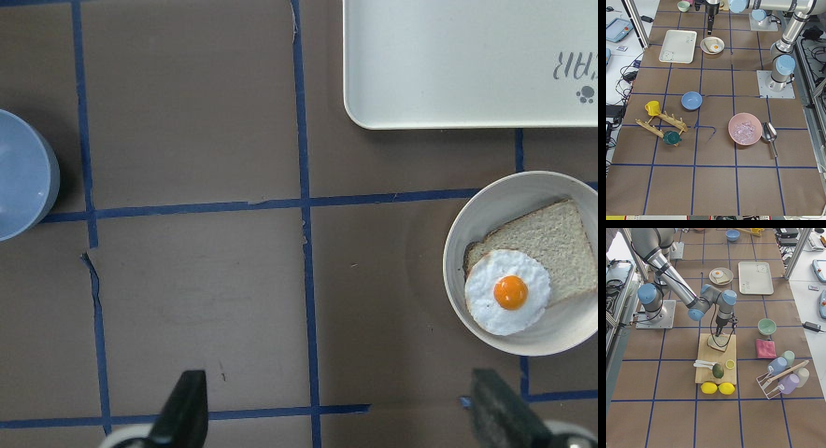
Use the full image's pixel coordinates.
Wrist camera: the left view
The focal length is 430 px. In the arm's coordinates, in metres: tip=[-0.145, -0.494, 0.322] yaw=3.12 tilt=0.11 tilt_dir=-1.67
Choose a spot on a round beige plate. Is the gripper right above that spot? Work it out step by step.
Round beige plate: at (562, 331)
Spot straight below the gripper: (312, 274)
Offset right in the image ≈ 0.275 m
Offset up in the image ≈ -0.069 m
Image right, in the arm's axes = (cos(yaw), sin(yaw)) = (cos(3.12), sin(3.12)) = (-1.000, 0.022)
Image up, in the arm's axes = (-sin(yaw), cos(yaw)) = (-0.022, -1.000)
Move = offset right * image right + offset up * image up = 0.275 * (-1.000, 0.022) + (-0.069) * (-0.022, -1.000) = (-0.273, 0.075) m
Target = tip + move = (-0.145, -0.494) + (-0.273, 0.075) = (-0.418, -0.419) m
Distance to move = sqrt((-0.273)^2 + 0.075^2) = 0.283 m
Lined up (within 0.02 m)? 0.283 >= 0.02, so no
